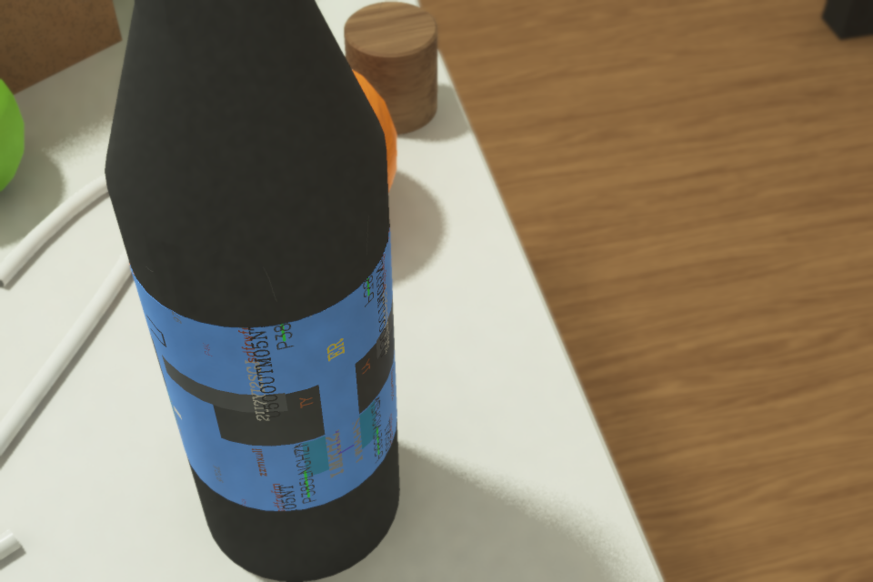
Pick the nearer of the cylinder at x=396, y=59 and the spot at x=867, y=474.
the cylinder at x=396, y=59
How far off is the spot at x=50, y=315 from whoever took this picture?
approx. 39 cm
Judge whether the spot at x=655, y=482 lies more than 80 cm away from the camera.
yes
